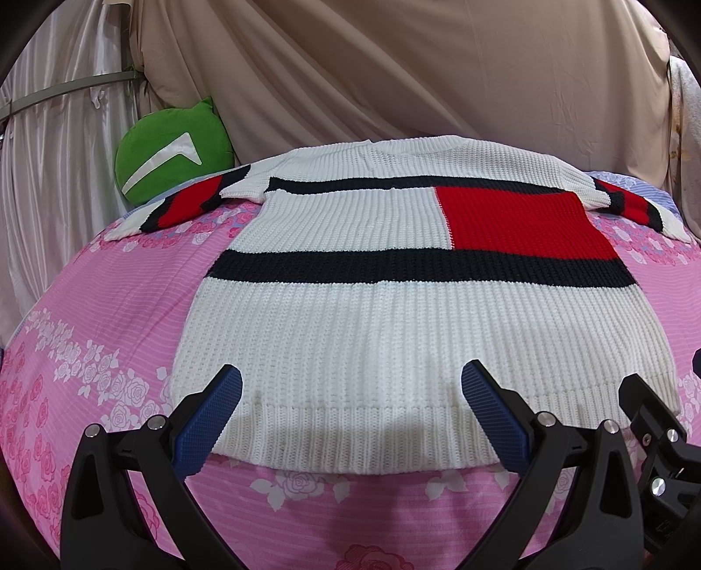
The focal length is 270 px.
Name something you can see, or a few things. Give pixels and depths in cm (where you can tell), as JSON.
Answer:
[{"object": "white knit sweater", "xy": [373, 333], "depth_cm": 16.9}, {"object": "green cushion", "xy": [171, 153], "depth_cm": 52.9}, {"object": "pink rose-print sheet", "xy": [109, 316]}]

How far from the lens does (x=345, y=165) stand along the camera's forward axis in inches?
16.18

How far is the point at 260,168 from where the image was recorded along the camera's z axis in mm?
432

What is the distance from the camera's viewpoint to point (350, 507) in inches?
3.87

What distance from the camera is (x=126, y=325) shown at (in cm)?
19.6

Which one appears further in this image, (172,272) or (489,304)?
(172,272)

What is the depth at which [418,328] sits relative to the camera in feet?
0.552

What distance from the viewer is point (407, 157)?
1.343ft

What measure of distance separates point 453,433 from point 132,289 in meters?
0.342

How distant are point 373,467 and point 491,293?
0.479 feet

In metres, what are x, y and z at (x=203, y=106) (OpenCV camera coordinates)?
(-0.398, -0.487, 0.526)

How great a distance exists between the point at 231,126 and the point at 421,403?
74.3cm

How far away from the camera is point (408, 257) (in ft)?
0.742

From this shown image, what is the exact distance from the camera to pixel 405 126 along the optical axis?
1.709 feet

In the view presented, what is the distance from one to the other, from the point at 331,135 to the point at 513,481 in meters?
0.684

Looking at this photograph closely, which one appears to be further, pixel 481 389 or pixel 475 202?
pixel 475 202

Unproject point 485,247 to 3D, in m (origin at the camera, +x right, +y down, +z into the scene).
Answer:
(0.127, -0.036, 0.229)

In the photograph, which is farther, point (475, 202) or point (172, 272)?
point (475, 202)
